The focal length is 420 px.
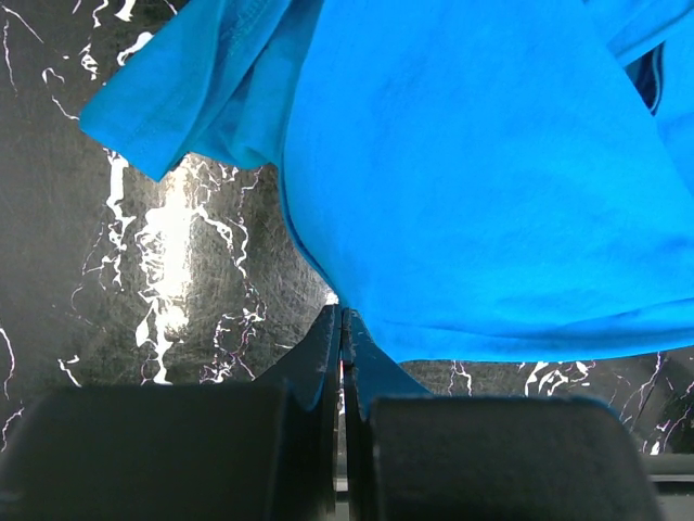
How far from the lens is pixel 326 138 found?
7.29 inches

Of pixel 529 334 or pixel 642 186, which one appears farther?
pixel 529 334

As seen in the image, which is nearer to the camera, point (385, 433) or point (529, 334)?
point (385, 433)

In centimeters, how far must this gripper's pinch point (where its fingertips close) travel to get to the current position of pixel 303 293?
9.4

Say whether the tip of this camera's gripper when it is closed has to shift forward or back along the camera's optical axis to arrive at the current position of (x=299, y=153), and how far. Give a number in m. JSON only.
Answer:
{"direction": "forward", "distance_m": 0.034}

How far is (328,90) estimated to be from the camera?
0.179 meters

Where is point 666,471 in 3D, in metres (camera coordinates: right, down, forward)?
(0.271, 0.177, 0.358)

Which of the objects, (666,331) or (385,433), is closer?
(385,433)

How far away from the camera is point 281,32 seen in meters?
0.175

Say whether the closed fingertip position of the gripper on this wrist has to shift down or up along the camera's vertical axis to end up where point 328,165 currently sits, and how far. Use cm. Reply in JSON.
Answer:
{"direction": "up", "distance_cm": 6.4}

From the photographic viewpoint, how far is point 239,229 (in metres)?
0.221

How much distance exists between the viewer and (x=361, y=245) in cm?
21.1

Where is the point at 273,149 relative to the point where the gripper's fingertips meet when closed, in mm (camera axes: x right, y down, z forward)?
(-31, -70, 36)

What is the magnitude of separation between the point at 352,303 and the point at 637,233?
164 millimetres

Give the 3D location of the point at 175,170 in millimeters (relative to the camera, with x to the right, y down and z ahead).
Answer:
(-85, -46, 206)

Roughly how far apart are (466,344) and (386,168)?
0.386ft

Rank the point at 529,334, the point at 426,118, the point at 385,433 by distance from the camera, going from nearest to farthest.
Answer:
the point at 385,433 < the point at 426,118 < the point at 529,334

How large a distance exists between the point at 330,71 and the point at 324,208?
0.193 feet

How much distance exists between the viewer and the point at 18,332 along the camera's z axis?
0.220m

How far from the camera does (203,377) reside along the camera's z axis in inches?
9.74

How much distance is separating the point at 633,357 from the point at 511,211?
174 millimetres

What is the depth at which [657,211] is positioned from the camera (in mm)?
231

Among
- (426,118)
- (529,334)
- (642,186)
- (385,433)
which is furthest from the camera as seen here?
(529,334)

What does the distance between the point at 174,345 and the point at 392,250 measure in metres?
0.133

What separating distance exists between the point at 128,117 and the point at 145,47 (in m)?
0.029

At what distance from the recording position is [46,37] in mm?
179

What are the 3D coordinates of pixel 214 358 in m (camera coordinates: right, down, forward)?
(-0.078, 0.055, 0.244)
